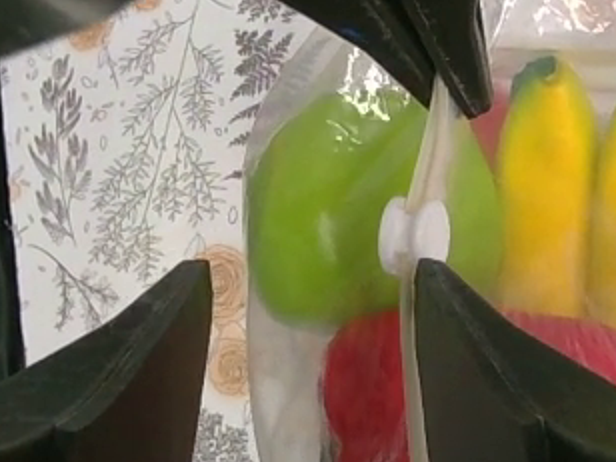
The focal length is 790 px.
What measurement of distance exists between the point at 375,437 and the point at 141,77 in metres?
0.295

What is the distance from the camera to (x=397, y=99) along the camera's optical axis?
21.5cm

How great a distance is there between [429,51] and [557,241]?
0.288 ft

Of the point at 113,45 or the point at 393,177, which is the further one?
the point at 113,45

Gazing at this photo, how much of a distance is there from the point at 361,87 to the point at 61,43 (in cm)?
29.3

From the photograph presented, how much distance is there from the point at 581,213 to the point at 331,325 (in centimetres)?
7.5

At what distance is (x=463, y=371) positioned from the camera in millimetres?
100

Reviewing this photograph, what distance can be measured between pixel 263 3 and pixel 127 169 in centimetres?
11.6

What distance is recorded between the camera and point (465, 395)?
99 mm

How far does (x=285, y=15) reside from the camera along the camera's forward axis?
16.32 inches

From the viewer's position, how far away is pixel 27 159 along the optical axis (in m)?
0.444

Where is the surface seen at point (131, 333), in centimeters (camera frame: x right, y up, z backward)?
(-2.3, -1.3, -10.5)

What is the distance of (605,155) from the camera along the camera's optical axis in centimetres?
21.5

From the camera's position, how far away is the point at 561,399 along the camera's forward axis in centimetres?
8.3

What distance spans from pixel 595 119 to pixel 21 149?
0.335 metres

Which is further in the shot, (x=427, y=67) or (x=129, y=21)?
(x=129, y=21)

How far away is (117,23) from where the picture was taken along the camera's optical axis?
44.6 cm

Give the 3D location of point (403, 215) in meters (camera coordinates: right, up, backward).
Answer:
(0.019, 0.003, -0.159)

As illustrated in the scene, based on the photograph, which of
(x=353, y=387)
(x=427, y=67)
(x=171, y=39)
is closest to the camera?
(x=427, y=67)

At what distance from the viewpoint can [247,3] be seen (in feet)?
1.388

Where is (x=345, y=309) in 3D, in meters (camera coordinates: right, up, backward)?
(0.010, -0.020, -0.208)

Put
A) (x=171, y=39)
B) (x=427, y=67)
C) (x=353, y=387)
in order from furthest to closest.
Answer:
(x=171, y=39), (x=353, y=387), (x=427, y=67)

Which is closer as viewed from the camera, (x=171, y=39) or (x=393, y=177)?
(x=393, y=177)
